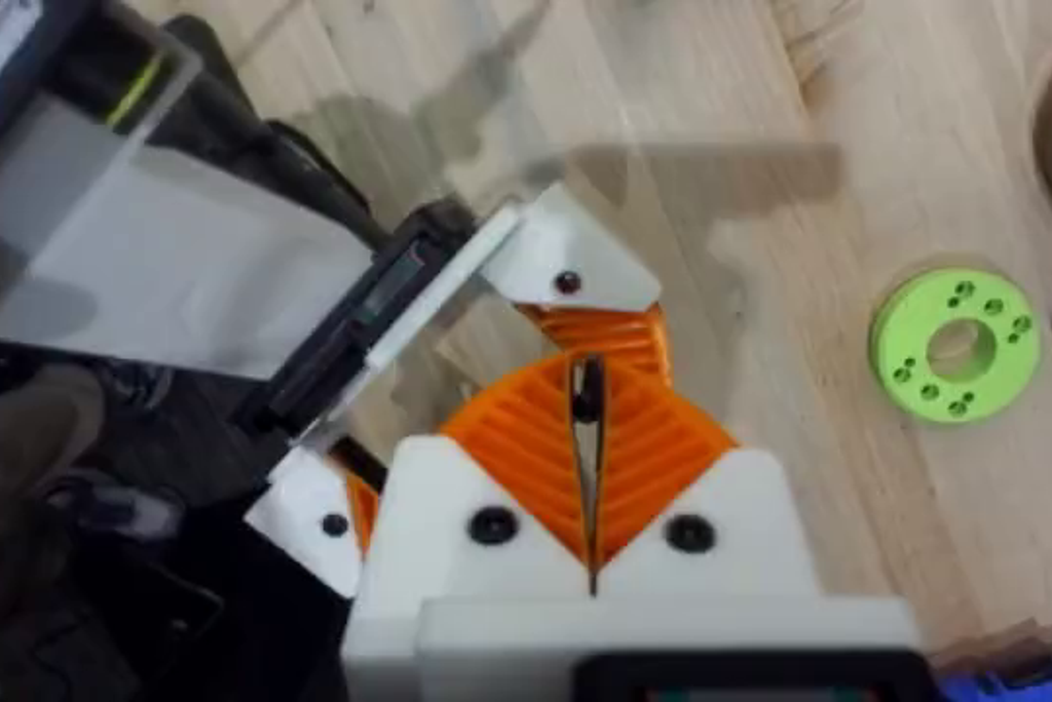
**How far off is the green disc from whoever took this picture?
(1) 41 cm
(2) 78 cm
(3) 22 cm
(4) 12 cm**
1

**Is the green disc's width bigger than 15 cm?
(1) No
(2) Yes**
1

